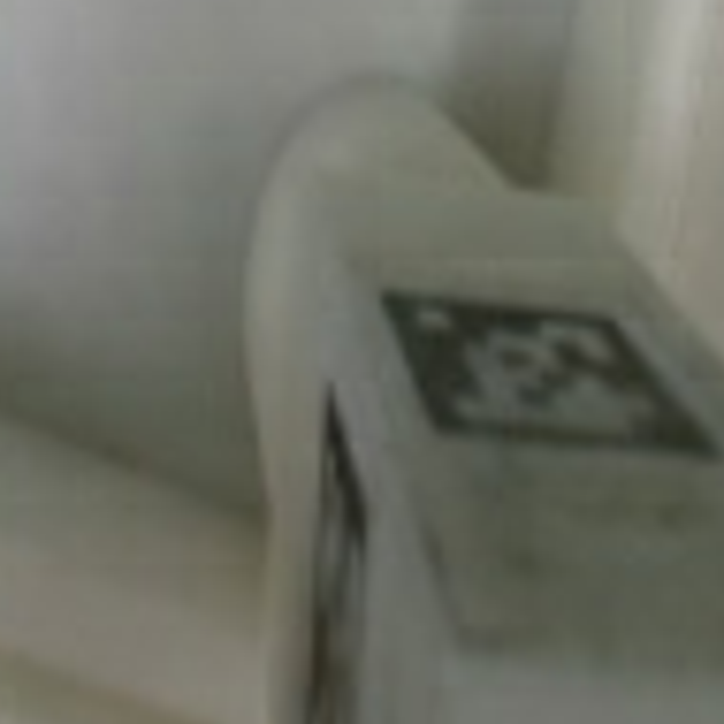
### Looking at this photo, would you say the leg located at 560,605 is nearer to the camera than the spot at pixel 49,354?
Yes.

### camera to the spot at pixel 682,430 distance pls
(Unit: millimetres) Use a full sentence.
Looking through the camera, the spot at pixel 682,430 is about 81mm away.

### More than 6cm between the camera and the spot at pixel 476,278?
Yes.

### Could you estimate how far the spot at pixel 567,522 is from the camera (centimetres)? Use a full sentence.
In camera coordinates, the spot at pixel 567,522 has a depth of 7.0cm.

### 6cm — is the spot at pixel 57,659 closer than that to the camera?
No.

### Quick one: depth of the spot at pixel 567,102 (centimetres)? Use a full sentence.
The camera sees the spot at pixel 567,102 at a depth of 15.0cm.

